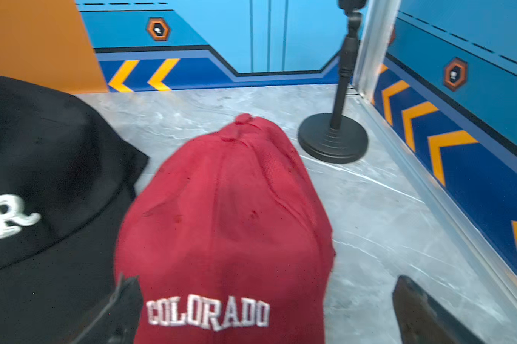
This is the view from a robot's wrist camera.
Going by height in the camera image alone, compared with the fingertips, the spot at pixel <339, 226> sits higher.
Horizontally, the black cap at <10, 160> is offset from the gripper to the left.
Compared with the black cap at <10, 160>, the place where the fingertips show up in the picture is lower.
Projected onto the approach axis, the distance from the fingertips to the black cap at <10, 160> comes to 11.2cm.
